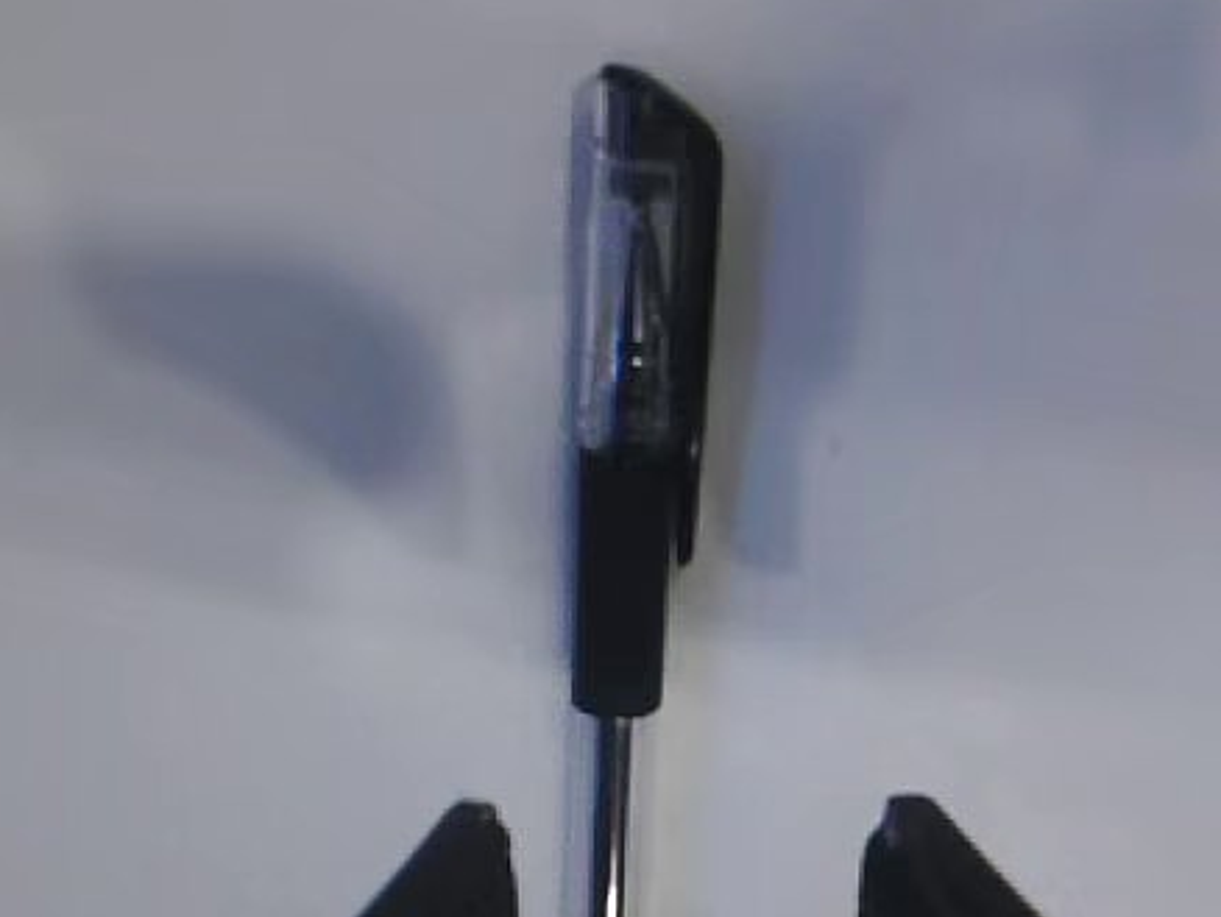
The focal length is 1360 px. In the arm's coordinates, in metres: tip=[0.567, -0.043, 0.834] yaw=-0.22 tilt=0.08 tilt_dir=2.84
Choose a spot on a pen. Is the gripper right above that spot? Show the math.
Pen: pixel (645, 174)
Spot straight below the gripper: (700, 632)
Error right in the picture ≈ -0.006 m
Error up in the picture ≈ 0.051 m
Picture right, in the arm's axes = (cos(yaw), sin(yaw)) = (cos(-0.22), sin(-0.22)) = (0.976, -0.218)
Picture up, in the arm's axes = (-sin(yaw), cos(yaw)) = (0.218, 0.976)
Move = error right × picture right + error up × picture up = -0.006 × (0.976, -0.218) + 0.051 × (0.218, 0.976) = (0.005, 0.051) m
New position = tip + move = (0.567, -0.043) + (0.005, 0.051) = (0.572, 0.008) m
Length of the move = √(0.005² + 0.051²) = 0.051 m
Lined up (within 0.02 m)? 0.051 ≥ 0.02, so no
